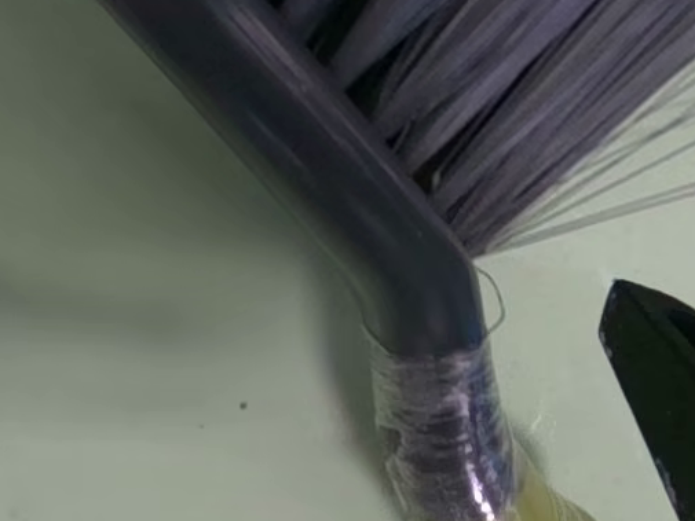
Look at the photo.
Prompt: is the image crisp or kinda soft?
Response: a bit soft and grainy

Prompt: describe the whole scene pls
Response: A dark brush or broom head with greyish-purple bristles lies on a pale, greenish-white surface. Its neck bends downward and is wrapped in clear, wrinkled plastic, with something yellowish just below. A black pointed piece, probably a gripper finger, pokes in from the right edge.

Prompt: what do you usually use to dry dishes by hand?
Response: a dish towel

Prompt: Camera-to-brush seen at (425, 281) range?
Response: Approx. 12.1 cm

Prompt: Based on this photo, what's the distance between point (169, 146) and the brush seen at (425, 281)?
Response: Approx. 5.1 cm

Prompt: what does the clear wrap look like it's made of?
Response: clear plastic film or tape

